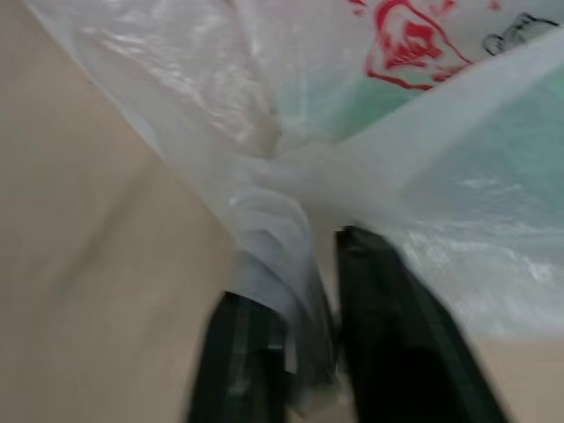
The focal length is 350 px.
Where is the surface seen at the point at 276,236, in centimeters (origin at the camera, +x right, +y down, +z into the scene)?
(0.0, 0.5, 7.1)

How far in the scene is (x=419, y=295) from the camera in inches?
2.52

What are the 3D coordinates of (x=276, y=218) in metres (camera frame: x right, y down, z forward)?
(0.000, 0.001, 0.073)

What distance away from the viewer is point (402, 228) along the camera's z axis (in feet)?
0.322

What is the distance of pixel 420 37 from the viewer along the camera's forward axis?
172 millimetres

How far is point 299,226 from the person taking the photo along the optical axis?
7.5 cm

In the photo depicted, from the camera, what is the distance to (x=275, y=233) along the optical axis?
7.1 centimetres

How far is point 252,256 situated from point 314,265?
1.4cm

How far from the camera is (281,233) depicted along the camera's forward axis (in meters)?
0.071

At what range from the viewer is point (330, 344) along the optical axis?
0.072 metres

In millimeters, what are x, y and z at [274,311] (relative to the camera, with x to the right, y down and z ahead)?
(0, 18, 61)

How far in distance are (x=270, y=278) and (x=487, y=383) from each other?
0.042 metres

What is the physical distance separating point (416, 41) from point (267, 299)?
165 millimetres

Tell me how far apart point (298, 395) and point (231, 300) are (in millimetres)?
23

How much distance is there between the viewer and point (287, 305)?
0.209ft

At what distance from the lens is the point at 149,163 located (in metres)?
0.183
